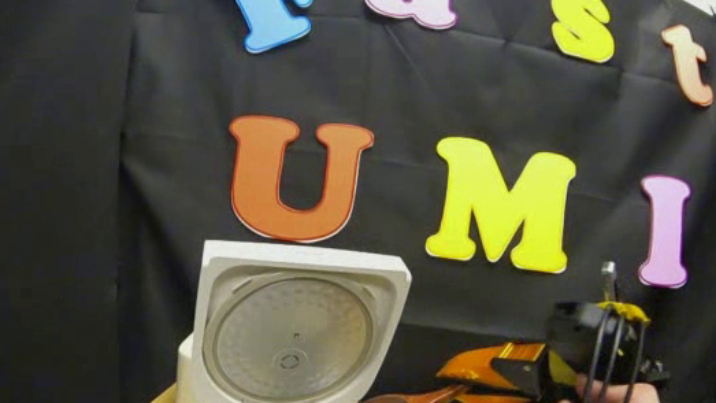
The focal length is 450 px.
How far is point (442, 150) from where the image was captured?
0.934m

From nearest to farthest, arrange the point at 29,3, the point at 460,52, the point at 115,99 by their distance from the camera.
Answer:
1. the point at 29,3
2. the point at 115,99
3. the point at 460,52

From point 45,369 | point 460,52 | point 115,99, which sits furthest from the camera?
point 460,52

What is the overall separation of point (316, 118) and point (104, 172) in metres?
0.484

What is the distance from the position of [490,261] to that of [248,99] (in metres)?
0.659

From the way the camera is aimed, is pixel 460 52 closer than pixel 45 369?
No

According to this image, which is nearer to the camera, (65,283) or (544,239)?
(65,283)

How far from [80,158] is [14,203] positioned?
0.188 metres

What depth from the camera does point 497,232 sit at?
0.923 meters

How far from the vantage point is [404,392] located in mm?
892

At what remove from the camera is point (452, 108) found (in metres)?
0.938

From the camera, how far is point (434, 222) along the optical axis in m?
0.930

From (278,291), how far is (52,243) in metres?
0.599

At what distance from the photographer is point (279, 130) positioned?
0.927 metres

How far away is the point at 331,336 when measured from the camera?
459 millimetres

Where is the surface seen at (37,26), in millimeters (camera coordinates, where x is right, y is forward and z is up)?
(-579, 622, 421)

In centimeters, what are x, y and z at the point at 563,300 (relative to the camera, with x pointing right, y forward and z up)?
(49.0, 91.2, -23.3)

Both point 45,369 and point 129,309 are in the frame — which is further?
point 129,309

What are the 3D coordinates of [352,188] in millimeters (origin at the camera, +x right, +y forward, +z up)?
(-11, 931, 31)

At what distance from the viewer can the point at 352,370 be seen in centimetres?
48.3

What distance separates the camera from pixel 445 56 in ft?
3.065

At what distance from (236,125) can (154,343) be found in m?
0.608

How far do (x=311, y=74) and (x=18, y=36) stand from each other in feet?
2.035
